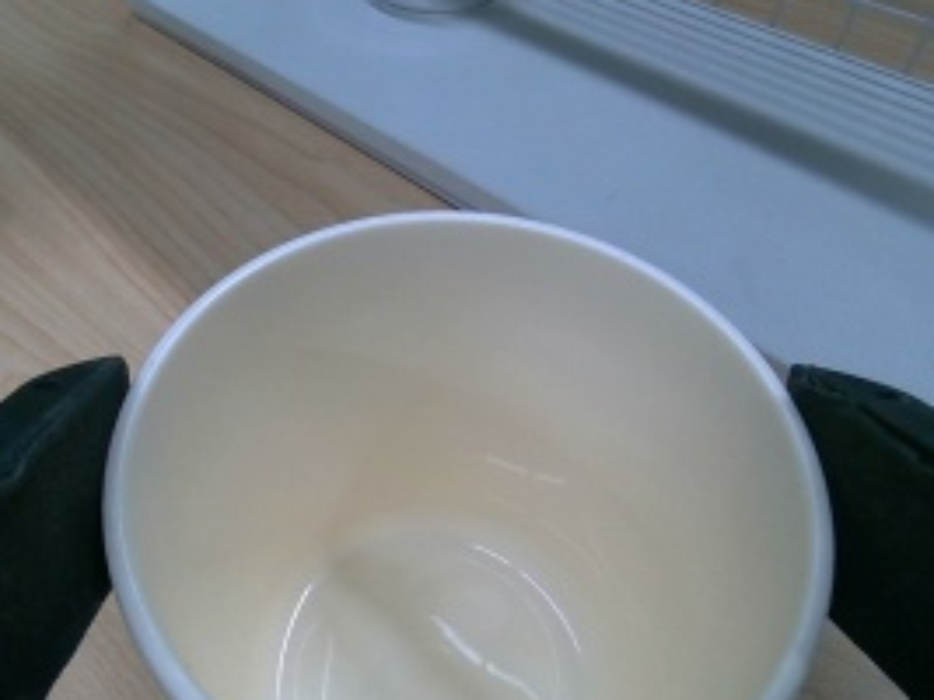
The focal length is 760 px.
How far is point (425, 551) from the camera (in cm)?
14.5
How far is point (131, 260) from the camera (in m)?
0.25
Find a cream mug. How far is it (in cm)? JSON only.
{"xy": [467, 519], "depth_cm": 14.4}
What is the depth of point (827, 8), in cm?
32.5
